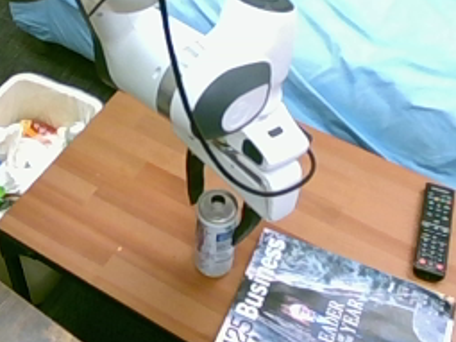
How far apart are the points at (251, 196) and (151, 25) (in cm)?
24.9
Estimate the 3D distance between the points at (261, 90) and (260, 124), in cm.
8.7
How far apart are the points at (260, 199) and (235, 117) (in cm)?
16.3
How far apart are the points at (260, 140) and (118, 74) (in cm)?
17.4
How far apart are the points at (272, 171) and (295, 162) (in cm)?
3.4
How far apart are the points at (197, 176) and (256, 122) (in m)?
0.175
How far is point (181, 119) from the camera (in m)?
0.700
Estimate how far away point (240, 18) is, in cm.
70.7
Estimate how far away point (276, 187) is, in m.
0.784
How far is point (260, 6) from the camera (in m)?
0.708
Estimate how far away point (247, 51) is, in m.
0.701
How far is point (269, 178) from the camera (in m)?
0.786
